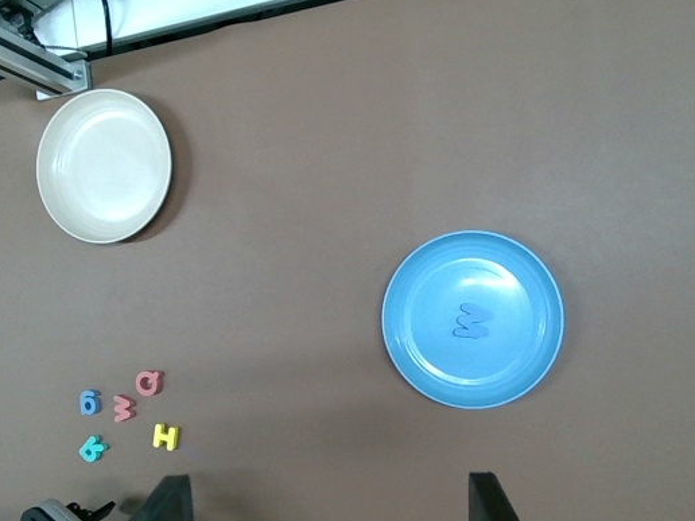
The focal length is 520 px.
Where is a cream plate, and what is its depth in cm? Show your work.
Position in the image: (103, 159)
Opposite edges: (103, 89), (103, 242)
Apparent size = 242 - 89 = 153 px
Real size ≈ 19.8 cm
Depth = focal length · real size / apparent size = 520 · 19.8 / 153 = 67.3 cm
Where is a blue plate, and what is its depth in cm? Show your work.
Position in the image: (474, 321)
Opposite edges: (383, 320), (563, 320)
Apparent size = 563 - 383 = 180 px
Real size ≈ 19.7 cm
Depth = focal length · real size / apparent size = 520 · 19.7 / 180 = 56.9 cm
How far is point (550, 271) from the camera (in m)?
0.58
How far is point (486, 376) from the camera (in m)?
0.59
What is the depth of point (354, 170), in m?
0.62
